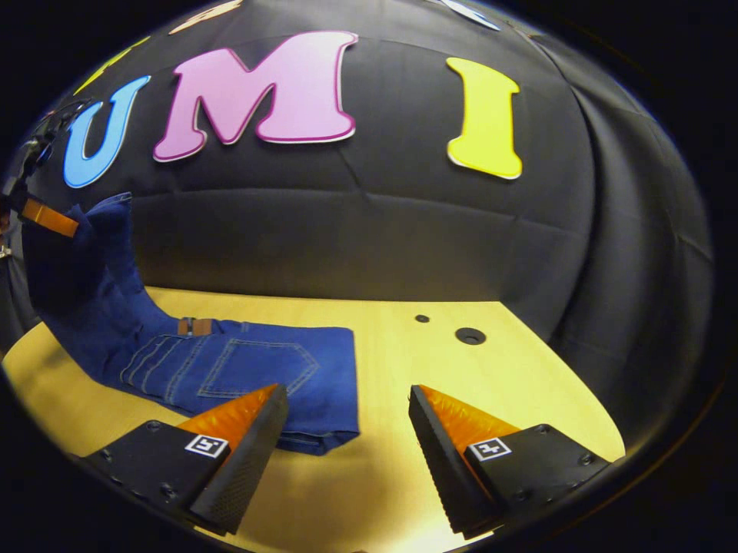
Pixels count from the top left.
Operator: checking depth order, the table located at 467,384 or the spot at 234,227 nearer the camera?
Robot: the table located at 467,384
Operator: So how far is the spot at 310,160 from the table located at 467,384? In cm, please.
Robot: 42.5 centimeters
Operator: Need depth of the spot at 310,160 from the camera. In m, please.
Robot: 0.335 meters
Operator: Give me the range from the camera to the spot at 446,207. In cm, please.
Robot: 39.3 centimeters
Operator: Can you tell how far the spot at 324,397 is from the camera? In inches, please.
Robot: 8.3 inches
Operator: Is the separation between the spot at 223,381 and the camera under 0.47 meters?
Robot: yes
